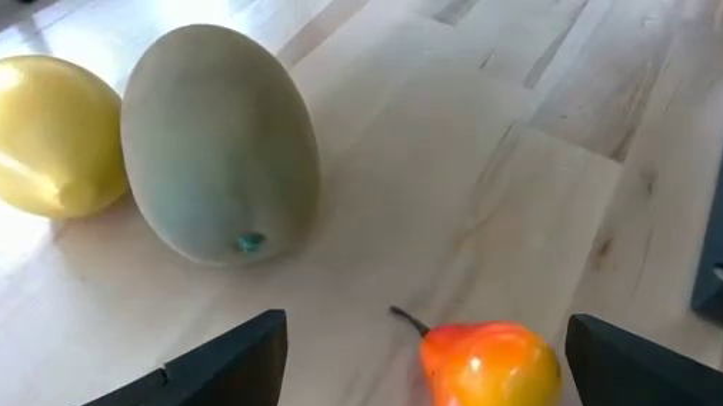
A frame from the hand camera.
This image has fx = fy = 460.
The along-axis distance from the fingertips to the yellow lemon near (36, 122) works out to 3 cm.
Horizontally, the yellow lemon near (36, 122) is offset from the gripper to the left.
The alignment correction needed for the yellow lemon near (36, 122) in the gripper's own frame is 10 cm left and 5 cm up.
